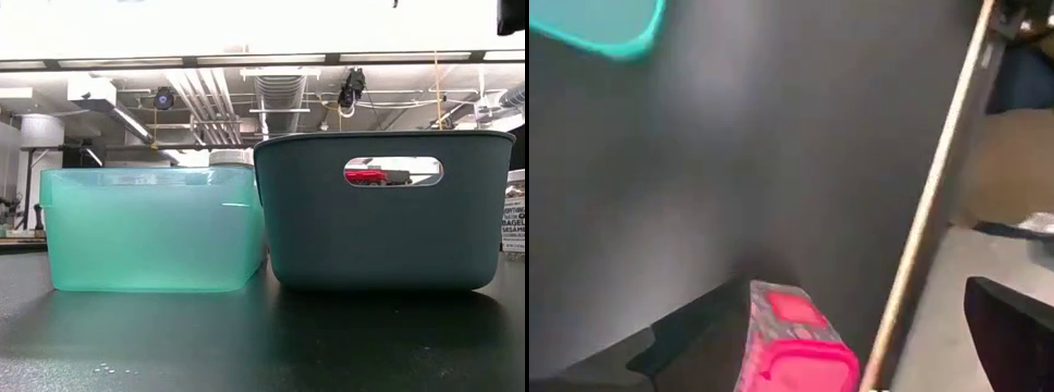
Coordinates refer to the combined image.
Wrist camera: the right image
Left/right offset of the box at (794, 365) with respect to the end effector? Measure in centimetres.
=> 2.3 left
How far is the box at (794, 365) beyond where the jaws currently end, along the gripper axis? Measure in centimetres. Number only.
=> 4.4
